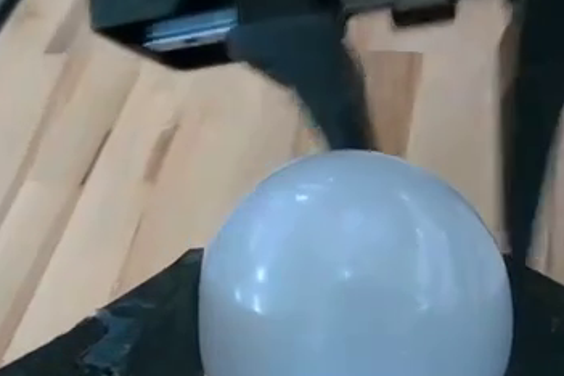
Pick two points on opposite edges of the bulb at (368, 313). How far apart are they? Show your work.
True size ≈ 5.0 cm
Endpoints: (200, 313), (510, 313)
Apparent size = 510 - 200 = 310 px
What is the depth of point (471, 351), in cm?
7.8
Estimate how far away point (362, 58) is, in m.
0.26
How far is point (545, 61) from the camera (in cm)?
11.8
